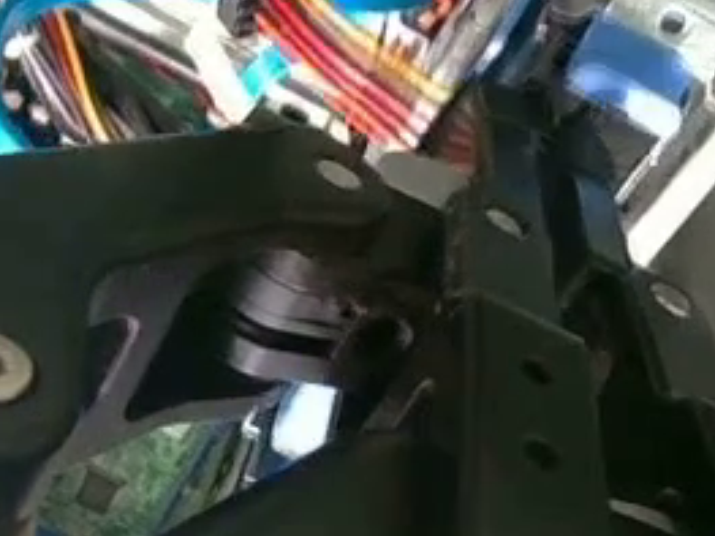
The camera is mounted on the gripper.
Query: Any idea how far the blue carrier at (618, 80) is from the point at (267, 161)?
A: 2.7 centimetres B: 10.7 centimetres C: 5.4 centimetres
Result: C
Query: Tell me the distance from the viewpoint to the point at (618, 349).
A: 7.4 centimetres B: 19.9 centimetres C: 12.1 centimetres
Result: C
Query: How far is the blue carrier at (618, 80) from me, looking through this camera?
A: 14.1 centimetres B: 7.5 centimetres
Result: A
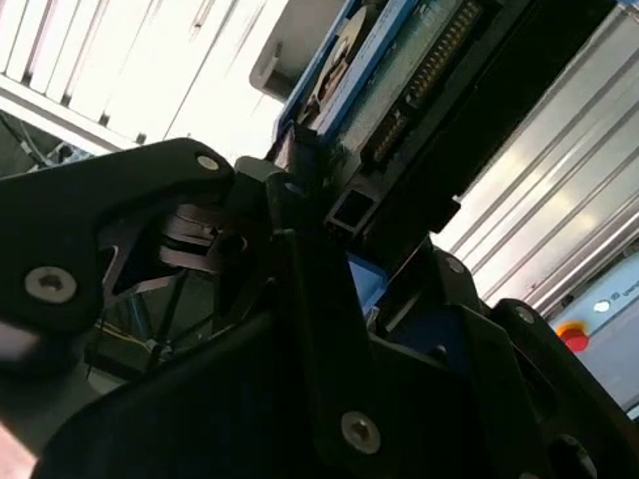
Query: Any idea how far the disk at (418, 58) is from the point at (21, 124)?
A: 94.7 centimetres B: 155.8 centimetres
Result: B
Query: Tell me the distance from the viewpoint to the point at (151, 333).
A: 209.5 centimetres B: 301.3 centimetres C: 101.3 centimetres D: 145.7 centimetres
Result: D
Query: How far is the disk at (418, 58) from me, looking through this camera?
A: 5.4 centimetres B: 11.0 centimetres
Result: B
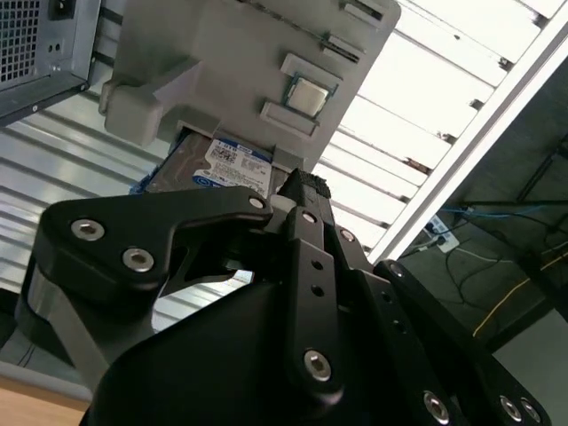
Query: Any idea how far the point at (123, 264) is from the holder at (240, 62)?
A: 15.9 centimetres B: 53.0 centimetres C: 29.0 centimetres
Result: C
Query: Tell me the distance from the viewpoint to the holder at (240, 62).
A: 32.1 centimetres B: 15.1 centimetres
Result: A
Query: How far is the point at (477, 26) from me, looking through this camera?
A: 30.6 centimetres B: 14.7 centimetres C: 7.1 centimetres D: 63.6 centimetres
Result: A
